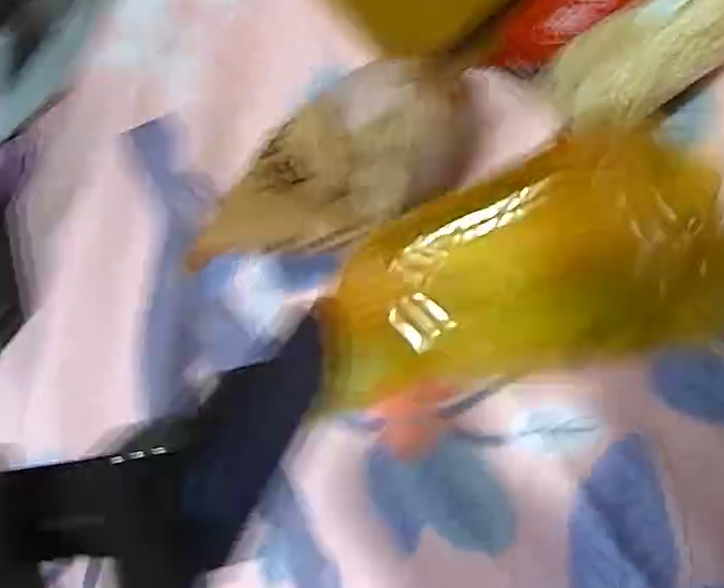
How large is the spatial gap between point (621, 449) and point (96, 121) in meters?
0.267

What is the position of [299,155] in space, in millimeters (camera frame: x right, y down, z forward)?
(-17, -37, 177)

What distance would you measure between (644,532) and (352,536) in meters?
0.077

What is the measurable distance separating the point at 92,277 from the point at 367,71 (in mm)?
138

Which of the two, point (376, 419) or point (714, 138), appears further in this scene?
point (376, 419)

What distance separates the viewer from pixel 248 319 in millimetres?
215

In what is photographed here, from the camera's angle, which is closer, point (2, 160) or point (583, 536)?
point (583, 536)

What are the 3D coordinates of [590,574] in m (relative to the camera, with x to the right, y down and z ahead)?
(0.048, 0.069, 0.140)

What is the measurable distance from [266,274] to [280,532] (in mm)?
83

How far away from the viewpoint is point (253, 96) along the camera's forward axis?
244 millimetres

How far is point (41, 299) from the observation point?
0.849ft

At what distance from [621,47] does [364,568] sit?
0.510ft

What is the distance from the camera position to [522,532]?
152 mm

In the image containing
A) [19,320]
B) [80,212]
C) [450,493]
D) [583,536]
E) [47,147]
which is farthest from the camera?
[47,147]

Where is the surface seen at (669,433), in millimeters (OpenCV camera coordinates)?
(68, 35, 139)

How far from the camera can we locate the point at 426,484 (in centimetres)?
16.8

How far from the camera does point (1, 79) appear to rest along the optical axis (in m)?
0.393

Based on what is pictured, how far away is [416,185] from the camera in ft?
0.554

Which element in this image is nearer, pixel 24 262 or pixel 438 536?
pixel 438 536

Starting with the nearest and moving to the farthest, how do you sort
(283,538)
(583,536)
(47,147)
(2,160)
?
(583,536), (283,538), (47,147), (2,160)

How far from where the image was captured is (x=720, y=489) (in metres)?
0.130

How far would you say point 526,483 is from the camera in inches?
6.08

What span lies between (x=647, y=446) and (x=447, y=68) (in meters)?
0.124
